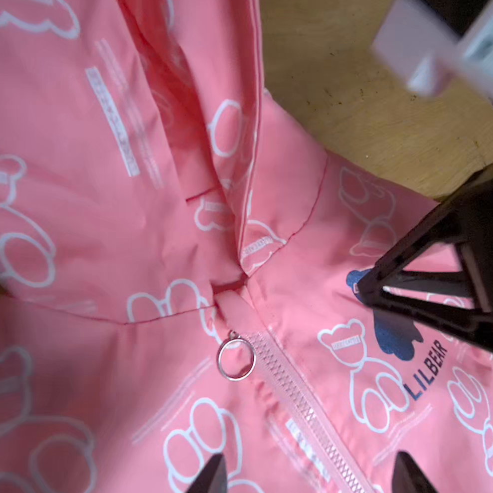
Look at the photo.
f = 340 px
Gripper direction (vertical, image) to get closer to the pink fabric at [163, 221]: up.
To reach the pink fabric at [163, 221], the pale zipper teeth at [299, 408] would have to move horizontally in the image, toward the left.
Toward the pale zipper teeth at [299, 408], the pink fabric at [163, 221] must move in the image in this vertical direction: down.
